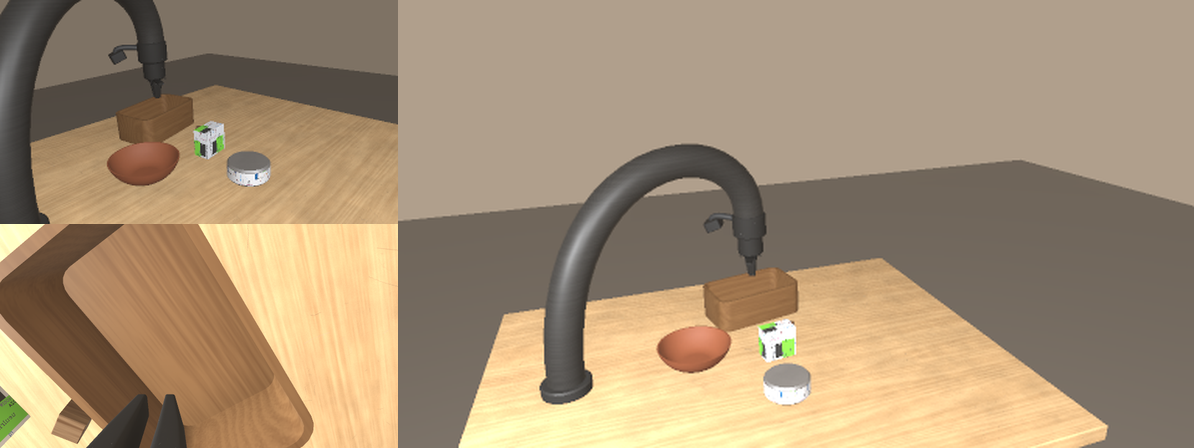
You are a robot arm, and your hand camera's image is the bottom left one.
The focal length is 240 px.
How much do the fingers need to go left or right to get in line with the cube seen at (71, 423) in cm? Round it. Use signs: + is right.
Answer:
-10
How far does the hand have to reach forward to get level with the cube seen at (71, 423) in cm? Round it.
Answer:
7
